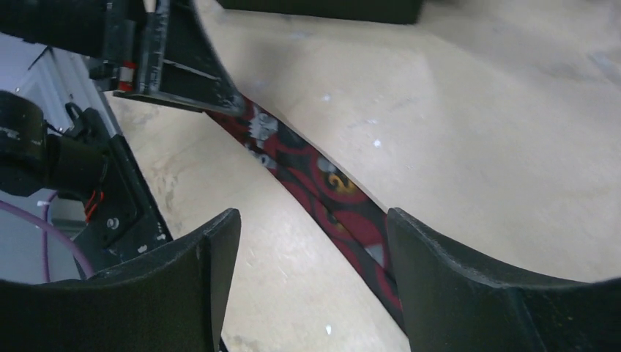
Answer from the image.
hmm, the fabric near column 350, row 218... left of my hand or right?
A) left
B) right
B
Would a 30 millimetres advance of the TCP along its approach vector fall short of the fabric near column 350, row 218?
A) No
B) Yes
B
